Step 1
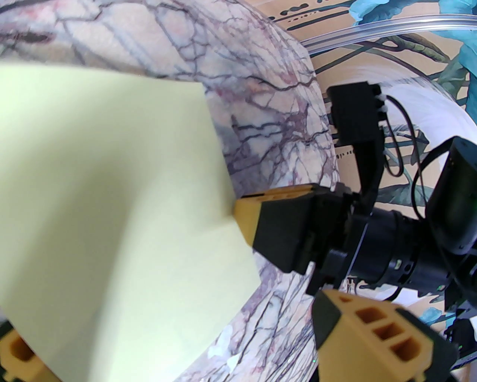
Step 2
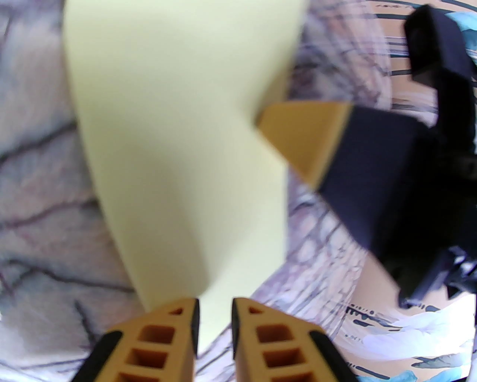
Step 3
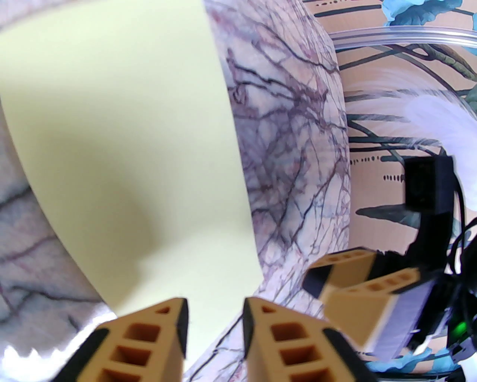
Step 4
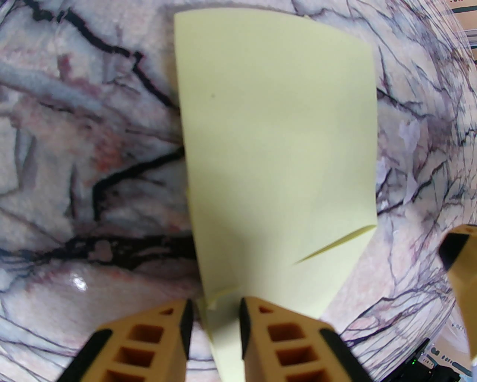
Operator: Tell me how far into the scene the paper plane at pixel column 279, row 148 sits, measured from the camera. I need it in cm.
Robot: 9.1 centimeters
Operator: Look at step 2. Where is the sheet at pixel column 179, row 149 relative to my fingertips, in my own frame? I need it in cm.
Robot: left by 0.7 centimeters, up by 5.4 centimeters, forward by 2.1 centimeters
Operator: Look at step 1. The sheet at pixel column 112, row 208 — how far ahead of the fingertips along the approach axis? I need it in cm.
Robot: 4.8 centimeters
